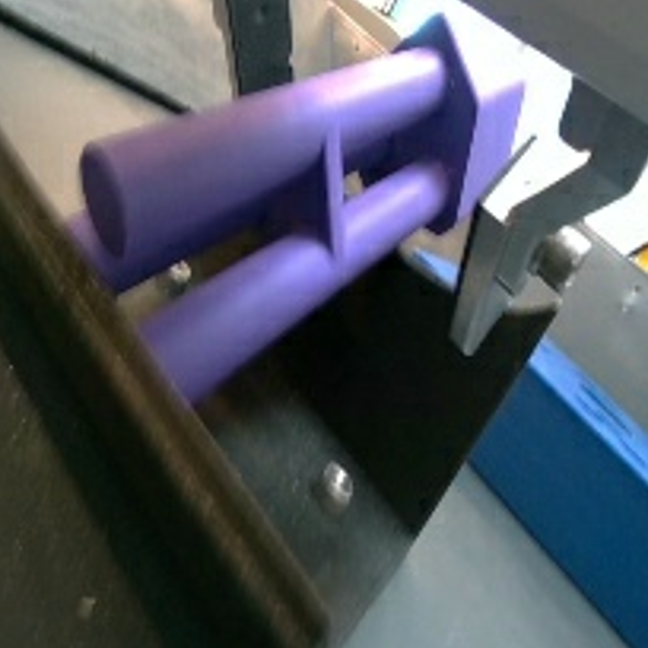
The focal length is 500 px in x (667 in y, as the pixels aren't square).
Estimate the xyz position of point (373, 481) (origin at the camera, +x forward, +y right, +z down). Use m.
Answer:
(0.160, 0.016, 0.038)

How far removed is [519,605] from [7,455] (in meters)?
0.170

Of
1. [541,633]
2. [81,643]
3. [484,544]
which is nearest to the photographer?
[81,643]

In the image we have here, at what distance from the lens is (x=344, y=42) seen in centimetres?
64.5

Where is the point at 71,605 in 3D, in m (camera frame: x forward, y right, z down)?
(0.085, -0.042, 0.035)

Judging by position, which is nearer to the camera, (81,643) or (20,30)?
(81,643)

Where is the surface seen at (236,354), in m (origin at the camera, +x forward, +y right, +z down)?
(0.105, -0.018, 0.005)

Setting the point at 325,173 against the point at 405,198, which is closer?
the point at 325,173

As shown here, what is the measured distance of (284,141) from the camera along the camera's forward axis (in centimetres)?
10.5

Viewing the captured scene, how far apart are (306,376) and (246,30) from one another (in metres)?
0.086

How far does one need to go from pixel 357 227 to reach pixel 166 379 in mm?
69

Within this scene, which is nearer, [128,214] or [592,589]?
[128,214]

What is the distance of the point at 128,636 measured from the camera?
87 mm

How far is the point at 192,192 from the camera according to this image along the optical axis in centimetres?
9.0

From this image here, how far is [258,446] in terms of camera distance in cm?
13.6

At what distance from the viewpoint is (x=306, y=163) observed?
11.1 cm

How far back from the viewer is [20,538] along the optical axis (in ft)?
0.286

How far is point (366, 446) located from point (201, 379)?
75mm

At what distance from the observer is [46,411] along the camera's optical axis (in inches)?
4.28

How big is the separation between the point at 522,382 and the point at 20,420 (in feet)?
0.695

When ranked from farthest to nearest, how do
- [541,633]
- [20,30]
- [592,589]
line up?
[20,30]
[592,589]
[541,633]

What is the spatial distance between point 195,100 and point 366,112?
304mm

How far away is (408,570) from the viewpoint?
15.6cm
